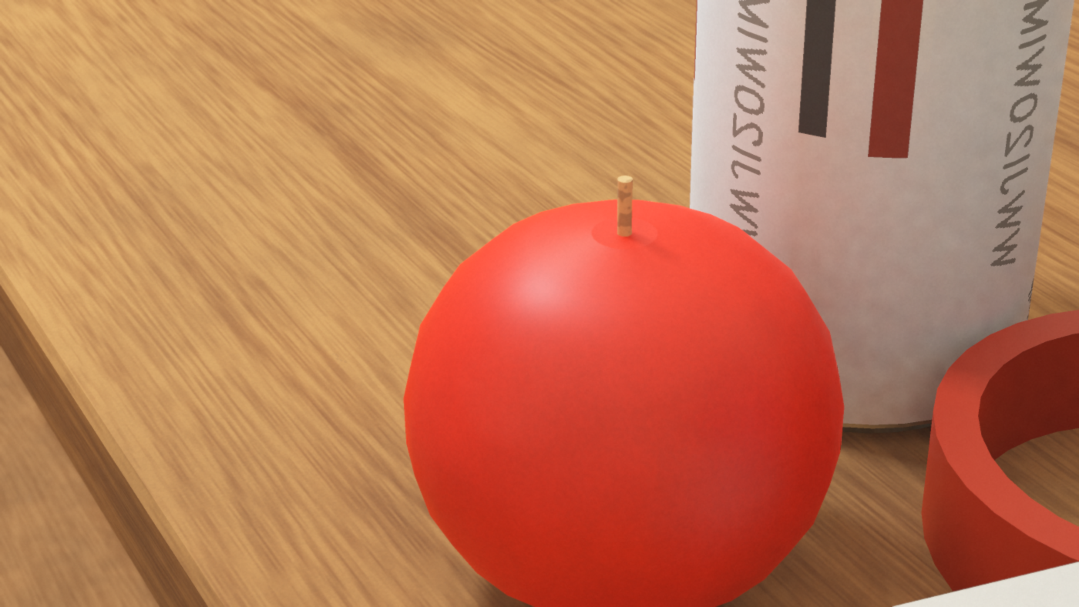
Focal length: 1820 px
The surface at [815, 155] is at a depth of thirty-five centimetres.
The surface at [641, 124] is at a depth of fifty-one centimetres.
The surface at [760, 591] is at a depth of thirty-four centimetres.
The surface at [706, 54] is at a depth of thirty-six centimetres.
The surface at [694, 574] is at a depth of thirty centimetres.
